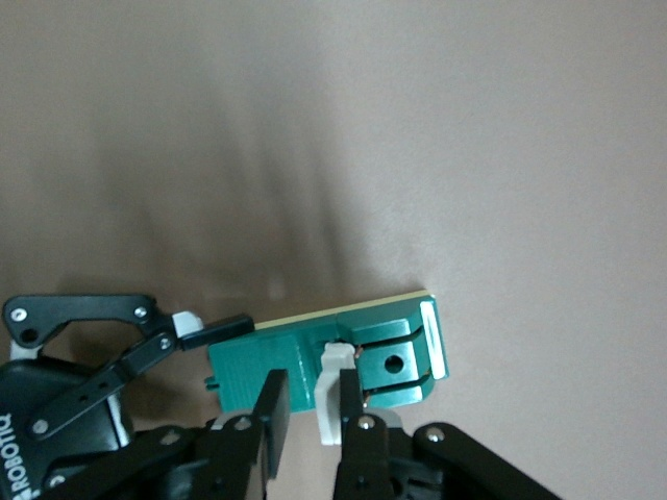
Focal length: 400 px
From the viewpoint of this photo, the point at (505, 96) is 22.2 cm away.
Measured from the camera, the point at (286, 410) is 16.0 cm away.
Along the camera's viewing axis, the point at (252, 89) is 22.2 cm out.
